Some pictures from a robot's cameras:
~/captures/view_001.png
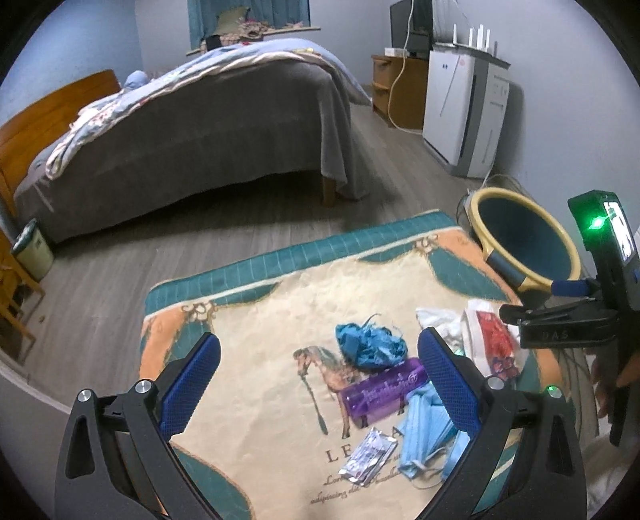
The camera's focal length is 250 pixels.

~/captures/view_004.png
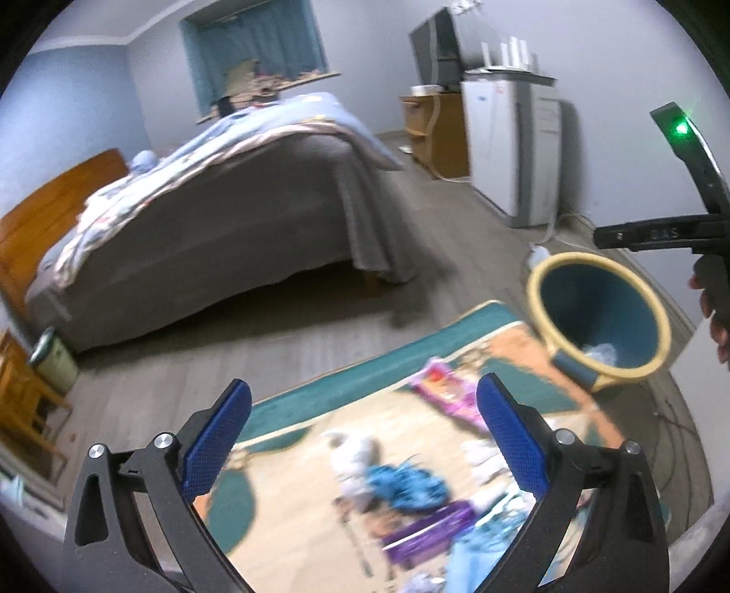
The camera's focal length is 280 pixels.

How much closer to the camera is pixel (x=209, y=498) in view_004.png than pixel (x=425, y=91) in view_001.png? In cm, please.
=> 91.0cm.
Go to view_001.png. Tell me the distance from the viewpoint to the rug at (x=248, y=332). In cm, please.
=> Approx. 27.3cm.
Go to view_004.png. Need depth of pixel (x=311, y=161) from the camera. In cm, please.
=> Approx. 56.0cm.
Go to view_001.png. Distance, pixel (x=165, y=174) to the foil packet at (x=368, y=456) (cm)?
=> Approx. 86.9cm.
